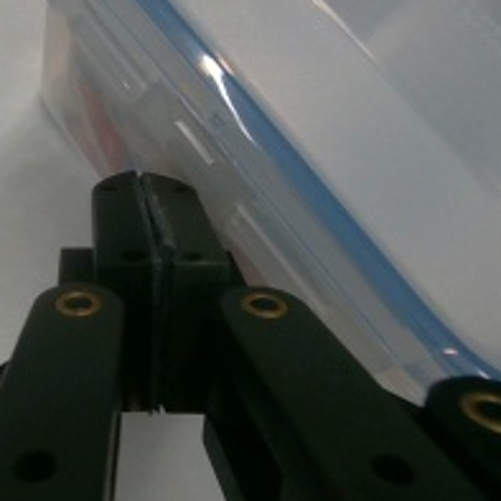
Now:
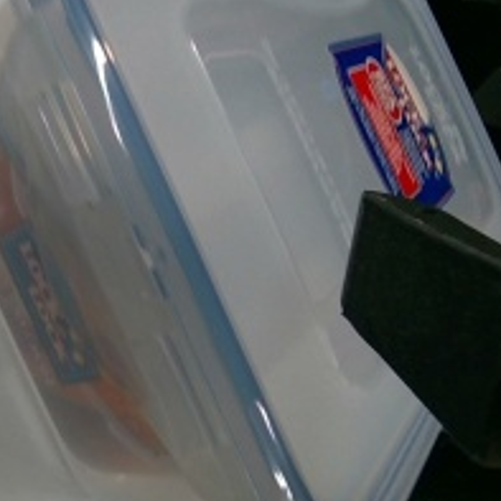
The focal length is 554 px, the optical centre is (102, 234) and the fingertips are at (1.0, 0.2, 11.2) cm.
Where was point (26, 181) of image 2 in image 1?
[109, 104]
